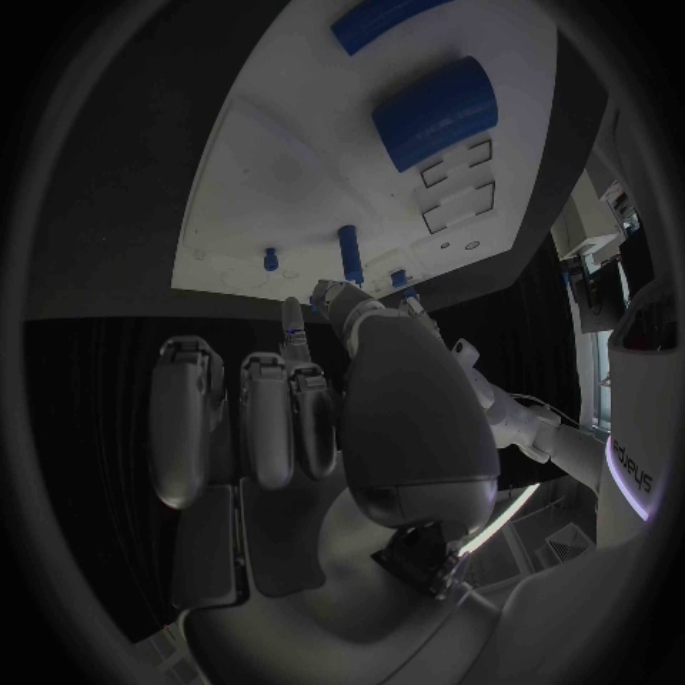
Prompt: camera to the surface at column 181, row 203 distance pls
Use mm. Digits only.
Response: 107

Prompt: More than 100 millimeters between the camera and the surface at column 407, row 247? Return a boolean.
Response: True

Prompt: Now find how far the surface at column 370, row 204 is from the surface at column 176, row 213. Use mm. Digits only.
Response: 169

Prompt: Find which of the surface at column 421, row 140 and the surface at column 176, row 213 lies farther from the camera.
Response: surface at column 176, row 213

